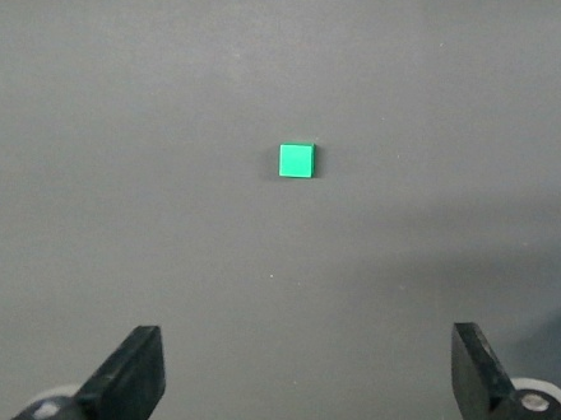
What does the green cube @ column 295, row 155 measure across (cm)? My estimate is 4.0 centimetres.
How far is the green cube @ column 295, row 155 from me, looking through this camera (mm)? Roughly 568 millimetres from the viewpoint.
